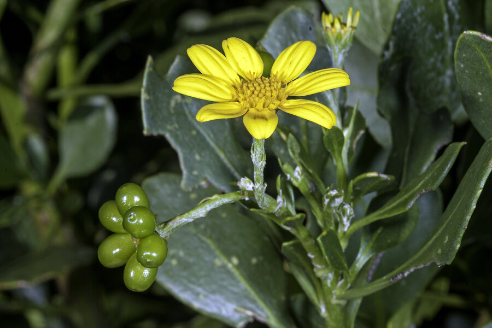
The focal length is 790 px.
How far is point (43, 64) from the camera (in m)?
0.232
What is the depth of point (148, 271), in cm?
13.5
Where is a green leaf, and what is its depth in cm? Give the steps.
Location: (191, 134)
Edge pixels: (145, 68), (232, 188)
Apparent size = sqrt((232 - 145)**2 + (188 - 68)**2) = 148 px
Real size ~ 3.3 cm
Distance = focal length * real size / apparent size = 790 * 3.3 / 148 = 17.6 cm
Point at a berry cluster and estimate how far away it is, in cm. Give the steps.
Location: (131, 238)
Edge pixels: (122, 185), (141, 290)
Apparent size = sqrt((141 - 122)**2 + (290 - 185)**2) = 107 px
Real size ~ 1.8 cm
Distance = focal length * real size / apparent size = 790 * 1.8 / 107 = 13.3 cm
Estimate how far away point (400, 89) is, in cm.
17.3
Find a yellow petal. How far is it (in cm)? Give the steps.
Location: (318, 82)
Edge pixels: (285, 89), (347, 75)
Apparent size = sqrt((347 - 285)**2 + (89 - 75)**2) = 64 px
Real size ~ 1.1 cm
Distance = focal length * real size / apparent size = 790 * 1.1 / 64 = 13.6 cm
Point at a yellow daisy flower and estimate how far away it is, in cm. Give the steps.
Location: (258, 88)
Edge pixels: (176, 78), (348, 83)
Apparent size = sqrt((348 - 176)**2 + (83 - 78)**2) = 172 px
Real size ~ 3.2 cm
Distance = focal length * real size / apparent size = 790 * 3.2 / 172 = 14.7 cm
